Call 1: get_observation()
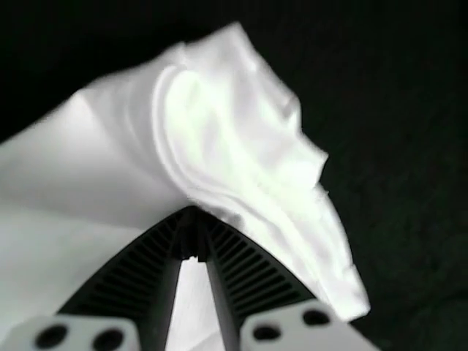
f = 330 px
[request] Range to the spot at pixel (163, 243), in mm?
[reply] 116
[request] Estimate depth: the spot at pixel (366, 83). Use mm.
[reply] 126
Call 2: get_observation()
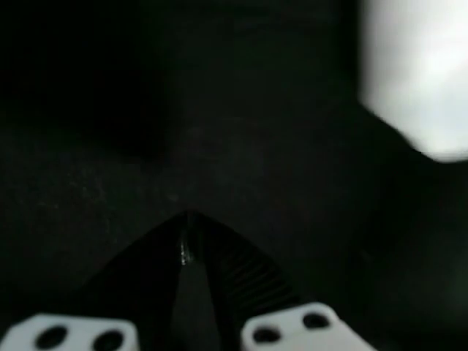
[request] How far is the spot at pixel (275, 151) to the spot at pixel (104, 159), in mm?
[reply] 85
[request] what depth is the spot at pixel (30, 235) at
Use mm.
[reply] 170
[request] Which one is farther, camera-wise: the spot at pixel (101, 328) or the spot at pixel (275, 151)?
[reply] spot at pixel (275, 151)
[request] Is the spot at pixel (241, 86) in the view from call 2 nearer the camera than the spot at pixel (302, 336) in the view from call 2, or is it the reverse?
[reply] spot at pixel (302, 336) in the view from call 2
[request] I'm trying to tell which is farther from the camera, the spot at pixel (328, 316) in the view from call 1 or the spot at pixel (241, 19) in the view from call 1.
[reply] spot at pixel (241, 19) in the view from call 1
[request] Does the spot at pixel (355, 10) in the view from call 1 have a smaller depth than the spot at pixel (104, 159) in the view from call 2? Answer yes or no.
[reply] Yes
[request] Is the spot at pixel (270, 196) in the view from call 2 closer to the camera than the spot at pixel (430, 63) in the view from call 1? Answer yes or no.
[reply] No
